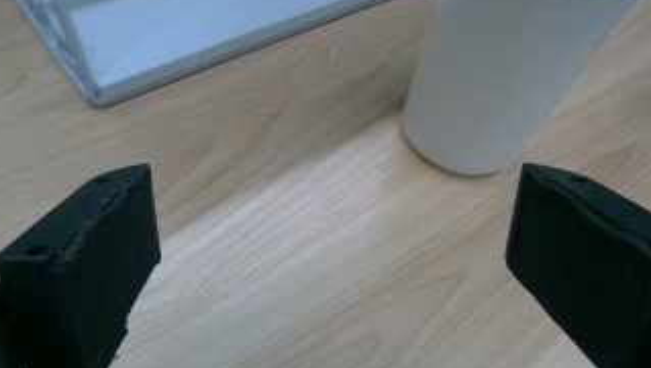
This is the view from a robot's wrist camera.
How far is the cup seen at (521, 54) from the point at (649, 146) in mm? Best guess: 152 millimetres.
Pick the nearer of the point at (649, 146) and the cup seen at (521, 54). That's the cup seen at (521, 54).
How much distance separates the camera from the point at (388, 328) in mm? About 177 millimetres.
